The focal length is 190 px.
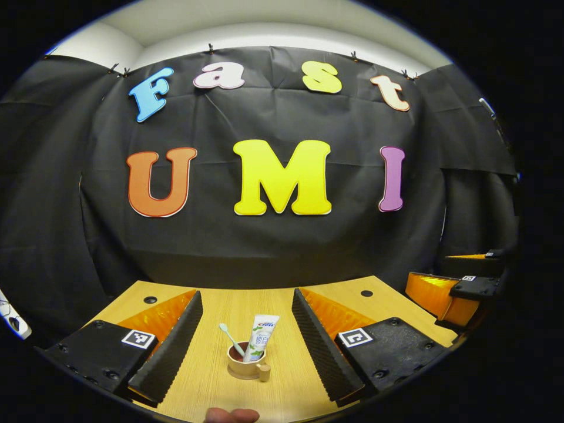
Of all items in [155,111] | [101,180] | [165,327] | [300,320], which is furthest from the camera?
[155,111]

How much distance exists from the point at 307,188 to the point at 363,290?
1.626 feet

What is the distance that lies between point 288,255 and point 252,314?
0.872ft

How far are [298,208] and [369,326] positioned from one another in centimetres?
58.5

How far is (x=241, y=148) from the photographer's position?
0.61m

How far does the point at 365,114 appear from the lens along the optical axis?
0.64 m

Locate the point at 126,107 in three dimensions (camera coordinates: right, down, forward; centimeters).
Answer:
(-65.6, -54.6, 48.8)

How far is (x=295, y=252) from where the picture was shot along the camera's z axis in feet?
2.17

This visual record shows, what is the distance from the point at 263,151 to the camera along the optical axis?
63.0 cm

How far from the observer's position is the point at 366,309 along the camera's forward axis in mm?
500

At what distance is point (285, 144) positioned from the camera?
2.092 ft

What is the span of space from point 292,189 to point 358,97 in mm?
574

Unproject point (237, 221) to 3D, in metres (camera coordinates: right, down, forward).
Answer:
(-0.151, 0.039, 0.620)

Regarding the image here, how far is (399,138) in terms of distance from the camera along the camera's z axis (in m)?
0.64

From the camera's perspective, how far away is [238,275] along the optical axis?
2.044 ft

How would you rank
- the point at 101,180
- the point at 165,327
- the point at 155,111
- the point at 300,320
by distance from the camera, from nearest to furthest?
1. the point at 165,327
2. the point at 300,320
3. the point at 101,180
4. the point at 155,111

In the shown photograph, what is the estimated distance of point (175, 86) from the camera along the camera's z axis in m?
0.54

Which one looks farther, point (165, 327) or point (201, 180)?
point (201, 180)

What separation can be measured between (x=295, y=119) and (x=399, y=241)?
0.73 metres

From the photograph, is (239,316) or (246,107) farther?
(246,107)

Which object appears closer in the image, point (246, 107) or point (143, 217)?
point (143, 217)

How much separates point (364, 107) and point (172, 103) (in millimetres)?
802

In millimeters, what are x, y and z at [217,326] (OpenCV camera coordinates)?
(-163, 364, 407)
